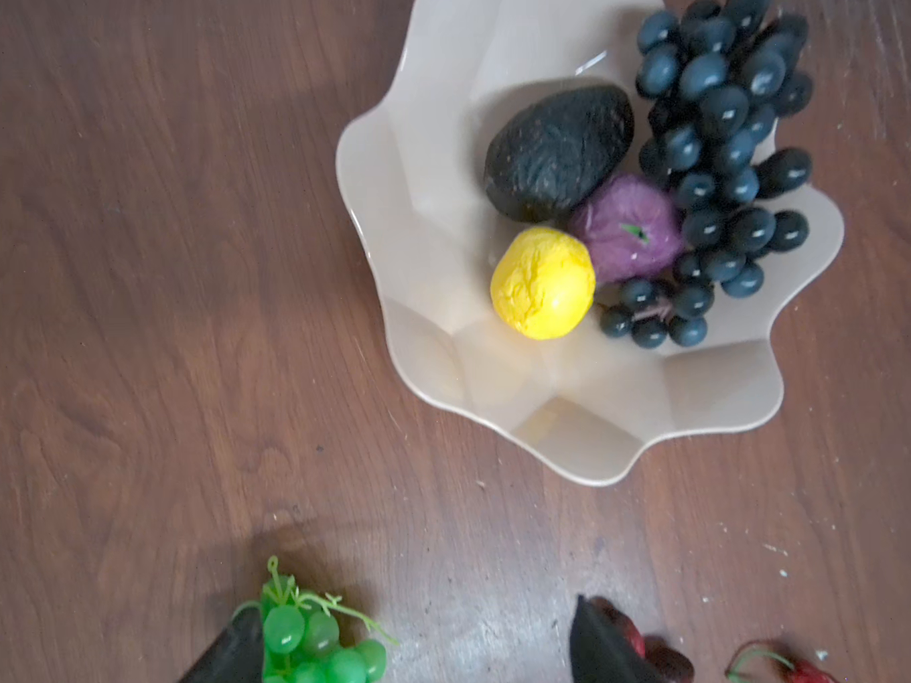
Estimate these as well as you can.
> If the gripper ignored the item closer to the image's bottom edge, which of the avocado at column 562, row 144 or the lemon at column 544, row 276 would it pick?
the avocado
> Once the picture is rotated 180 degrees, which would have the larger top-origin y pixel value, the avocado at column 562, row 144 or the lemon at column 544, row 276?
the avocado
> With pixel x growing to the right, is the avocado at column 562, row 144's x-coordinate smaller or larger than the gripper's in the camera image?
larger
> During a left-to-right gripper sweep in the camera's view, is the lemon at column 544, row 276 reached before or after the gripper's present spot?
after
